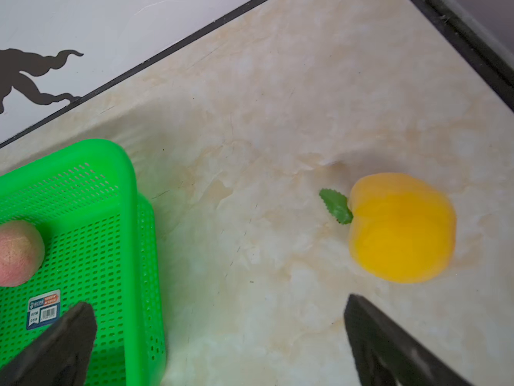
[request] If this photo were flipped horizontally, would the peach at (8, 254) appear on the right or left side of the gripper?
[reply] right
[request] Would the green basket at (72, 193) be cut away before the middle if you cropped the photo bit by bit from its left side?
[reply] yes
